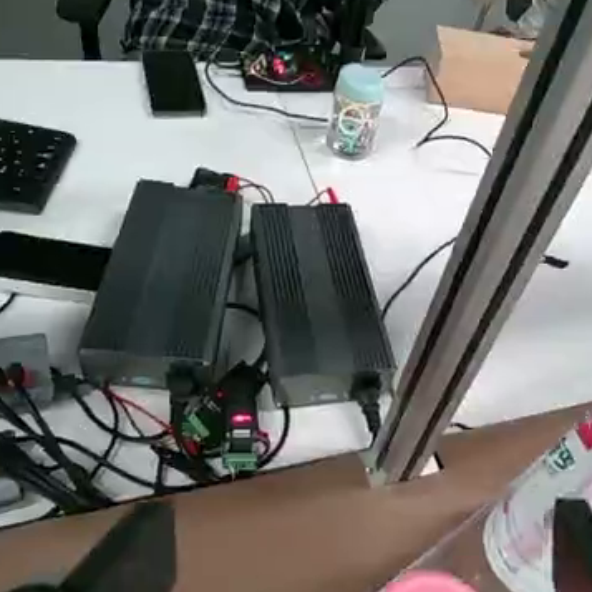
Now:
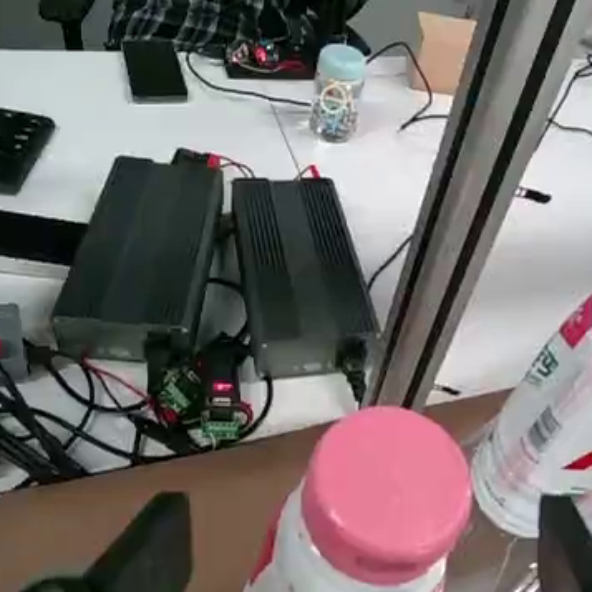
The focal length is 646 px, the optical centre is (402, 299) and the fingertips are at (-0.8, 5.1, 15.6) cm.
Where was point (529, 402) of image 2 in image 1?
[545, 488]
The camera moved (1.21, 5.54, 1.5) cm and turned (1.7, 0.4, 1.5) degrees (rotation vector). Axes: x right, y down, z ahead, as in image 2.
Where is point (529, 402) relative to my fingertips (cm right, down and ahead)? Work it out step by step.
In image 1: (545, 488)
Lens distortion: small
Without the rotation = (545, 488) rotated by (-1.7, -0.4, -1.5) degrees = (547, 505)
Disparity in y = 505 - 402 = 103 px
Pixels from centre = 505 - 299 = 206 px
Depth = (focal length × move down - pixels from centre × move ahead) / disparity = (646 × 5.54 - 206 × 1.5) / 103 = (3578.84 - 309) / 103 = 3269.84 / 103 = 31.7 cm
Right of the camera = (x - centre x) × depth / focal length = (529 - 402) × 31.7 / 646 = 6.2 cm
Down from the camera = (y - centre y) × depth / focal length = (402 - 299) × 31.7 / 646 = 5.1 cm
Offset = (right, down, depth) - fingertips = (6.2, 5.1, 31.7) - (-0.8, 5.1, 15.6) = (7.0, 0.0, 16.1) cm
Between the fingers? no
